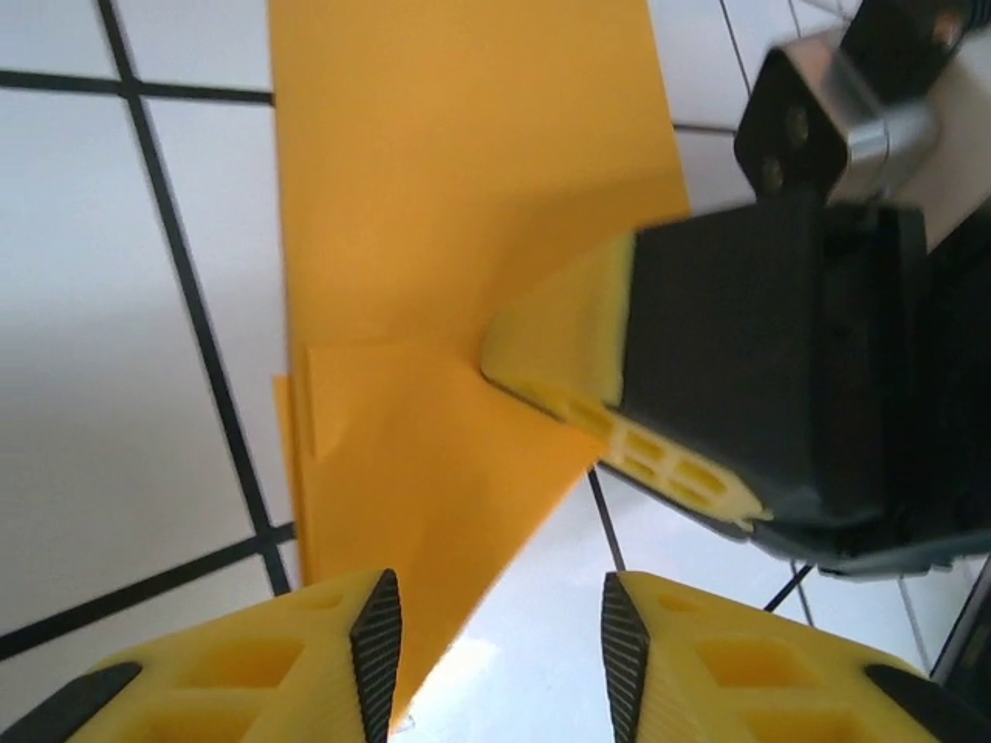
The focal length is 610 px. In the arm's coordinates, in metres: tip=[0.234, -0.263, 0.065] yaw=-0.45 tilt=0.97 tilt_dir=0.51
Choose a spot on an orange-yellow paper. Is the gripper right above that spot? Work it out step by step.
Orange-yellow paper: pixel (469, 143)
Going straight down, the gripper lands at: (338, 583)
Offset right in the image ≈ 0.032 m
Offset up in the image ≈ 0.127 m
Image right, in the arm's axes = (cos(yaw), sin(yaw)) = (cos(-0.45), sin(-0.45)) = (0.900, -0.435)
Image up, in the arm's axes = (-sin(yaw), cos(yaw)) = (0.435, 0.900)
Move = offset right × image right + offset up × image up = 0.032 × (0.900, -0.435) + 0.127 × (0.435, 0.900) = (0.084, 0.100) m
New position = tip + move = (0.234, -0.263) + (0.084, 0.100) = (0.318, -0.163) m
Length of the move = √(0.084² + 0.100²) = 0.131 m
Lined up (within 0.02 m)? 0.131 ≥ 0.02, so no
